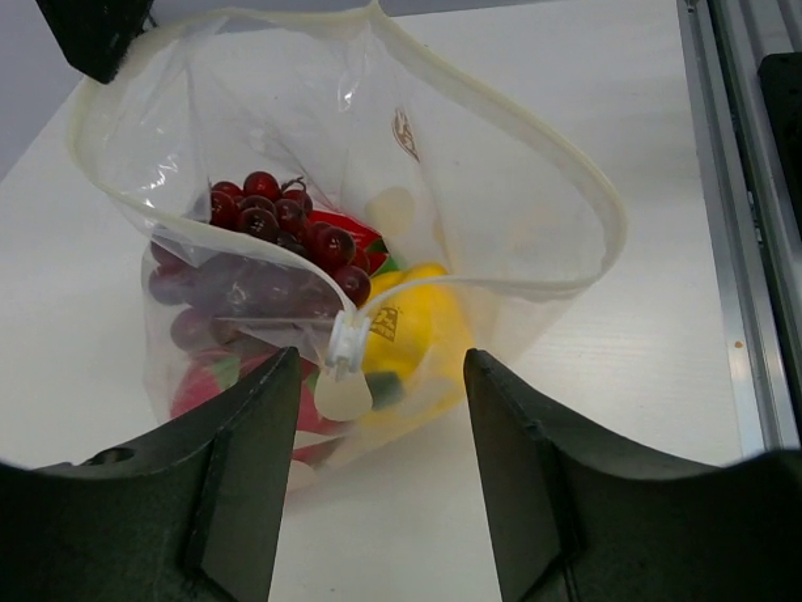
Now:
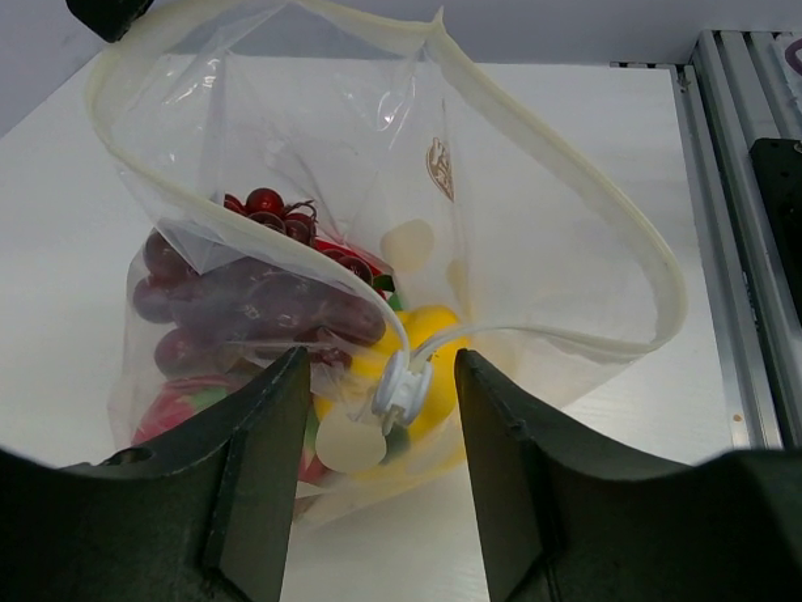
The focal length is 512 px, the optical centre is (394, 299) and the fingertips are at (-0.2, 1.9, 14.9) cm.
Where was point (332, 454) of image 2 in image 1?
[330, 410]
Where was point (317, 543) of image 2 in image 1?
[335, 485]
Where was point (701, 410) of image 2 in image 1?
[699, 340]
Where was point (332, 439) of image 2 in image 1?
[328, 398]
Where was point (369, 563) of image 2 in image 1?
[381, 499]
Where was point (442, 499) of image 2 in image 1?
[443, 438]
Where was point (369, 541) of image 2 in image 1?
[380, 480]
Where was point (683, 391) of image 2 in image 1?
[682, 324]
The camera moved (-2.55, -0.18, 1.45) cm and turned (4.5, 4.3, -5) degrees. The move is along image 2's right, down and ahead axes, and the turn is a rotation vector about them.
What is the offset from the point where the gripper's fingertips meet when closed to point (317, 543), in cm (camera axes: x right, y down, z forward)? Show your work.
In image 1: (335, 485)
Lens distortion: small
Without the rotation = (335, 485) rotated by (-4.5, -4.3, 5) degrees = (274, 527)
Shift in x = 274 − 317 = -43 px
Pixels from centre = 274 − 394 = -120 px
Depth = (focal length × move right − pixels from centre × move ahead) ÷ shift = (512 × (-2.55) − (-120) × 1.45) ÷ (-43) = (-1305.6 − (-174)) ÷ (-43) = -1131.6 ÷ (-43) = 26.3 cm
Right of the camera ≈ -4.0 cm
Down from the camera ≈ 12.7 cm
From the fingertips = (right, down, depth) − fingertips = (-4.0, 12.7, 26.3) − (-0.2, 1.9, 14.9) = (-3.8, 10.8, 11.4) cm
If I closed now, would that point be between the fingertips? no
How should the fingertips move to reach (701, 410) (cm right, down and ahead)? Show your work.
In image 1: (699, 340)
Lens distortion: small
Without the rotation = (699, 340) rotated by (-4.5, -4.3, 5) degrees = (646, 402)
Shift in x = 646 − 701 = -55 px
Pixels from centre = 646 − 394 = 252 px
Depth = (focal length × move right − pixels from centre × move ahead) ÷ shift = (512 × (-2.55) − 252 × 1.45) ÷ (-55) = (-1305.6 − 365.4) ÷ (-55) = -1671 ÷ (-55) = 30.4 cm
Right of the camera ≈ 18.5 cm
Down from the camera ≈ 6.7 cm
From the fingertips = (right, down, depth) − fingertips = (18.5, 6.7, 30.4) − (-0.2, 1.9, 14.9) = (18.7, 4.8, 15.5) cm
If I closed now, would that point be between the fingertips? no
